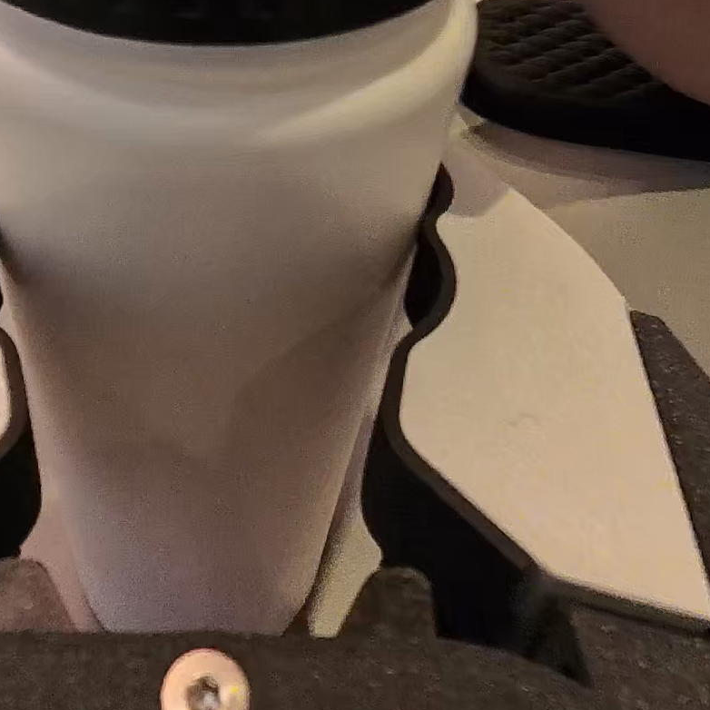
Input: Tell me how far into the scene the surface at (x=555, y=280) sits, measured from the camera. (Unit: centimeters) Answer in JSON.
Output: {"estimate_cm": 10.1}
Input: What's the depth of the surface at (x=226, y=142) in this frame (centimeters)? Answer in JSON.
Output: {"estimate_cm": 7.2}
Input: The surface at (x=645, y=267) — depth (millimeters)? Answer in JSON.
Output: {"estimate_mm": 338}
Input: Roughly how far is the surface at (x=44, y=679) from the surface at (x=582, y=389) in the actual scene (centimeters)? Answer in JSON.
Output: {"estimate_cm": 5.9}
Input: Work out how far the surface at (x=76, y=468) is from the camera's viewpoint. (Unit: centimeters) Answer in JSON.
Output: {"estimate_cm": 13.4}
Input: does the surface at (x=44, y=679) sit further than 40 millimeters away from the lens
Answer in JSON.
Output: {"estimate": true}
